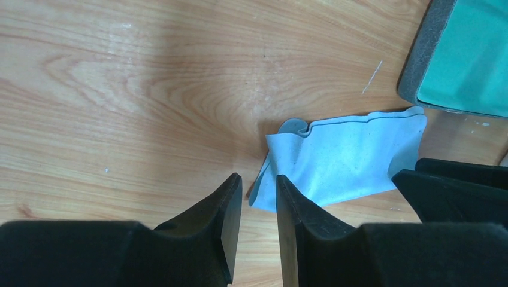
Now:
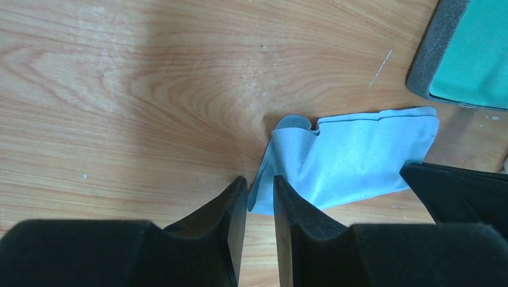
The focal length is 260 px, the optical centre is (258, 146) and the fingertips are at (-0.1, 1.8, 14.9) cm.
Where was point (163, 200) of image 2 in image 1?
[174, 194]
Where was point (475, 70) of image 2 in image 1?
[461, 79]
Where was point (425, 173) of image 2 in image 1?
[416, 178]
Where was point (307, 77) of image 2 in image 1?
[305, 84]
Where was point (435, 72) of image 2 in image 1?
[421, 80]
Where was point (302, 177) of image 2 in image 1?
[296, 177]
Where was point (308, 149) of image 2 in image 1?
[298, 150]
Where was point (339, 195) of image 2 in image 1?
[334, 193]
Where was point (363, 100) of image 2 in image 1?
[358, 105]
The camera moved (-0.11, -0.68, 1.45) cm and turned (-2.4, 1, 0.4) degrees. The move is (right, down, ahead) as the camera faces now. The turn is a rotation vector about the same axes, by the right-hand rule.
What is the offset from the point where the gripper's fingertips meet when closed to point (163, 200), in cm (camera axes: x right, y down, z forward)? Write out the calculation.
In image 1: (174, 194)
Lens distortion: small
Without the rotation = (174, 194) rotated by (2.4, -1, -0.4) degrees = (170, 184)
Disparity in y = 184 - 200 = -16 px
Pixels from centre = 184 - 146 = 38 px
Depth = (focal length * move down - pixels from centre * move ahead) / disparity = (260 * (-0.68) - 38 * 1.45) / (-16) = (-176.8 - 55.1) / (-16) = -231.9 / (-16) = 14.5 cm
Right of the camera = (x - centre x) * depth / focal length = (163 - 258) * 14.5 / 260 = -5.3 cm
Down from the camera = (y - centre y) * depth / focal length = (200 - 146) * 14.5 / 260 = 3.0 cm
Offset = (right, down, depth) - fingertips = (-5.3, 3.0, 14.5) - (-0.1, 1.8, 14.9) = (-5.2, 1.2, -0.4) cm
If I closed now, would that point be between the fingertips? no
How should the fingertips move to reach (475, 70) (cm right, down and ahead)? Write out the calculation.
In image 1: (461, 79)
Lens distortion: small
Without the rotation = (461, 79) rotated by (2.4, -1, -0.4) degrees = (456, 67)
Disparity in x = 456 - 475 = -19 px
Pixels from centre = 456 - 258 = 198 px
Depth = (focal length * move right - pixels from centre * move ahead) / disparity = (260 * (-0.11) - 198 * 1.45) / (-19) = (-28.6 - 287.1) / (-19) = -315.7 / (-19) = 16.6 cm
Right of the camera ≈ 14.1 cm
Down from the camera ≈ -4.9 cm
Offset = (right, down, depth) - fingertips = (14.1, -4.9, 16.6) - (-0.1, 1.8, 14.9) = (14.2, -6.7, 1.7) cm
If I closed now, would that point be between the fingertips? no
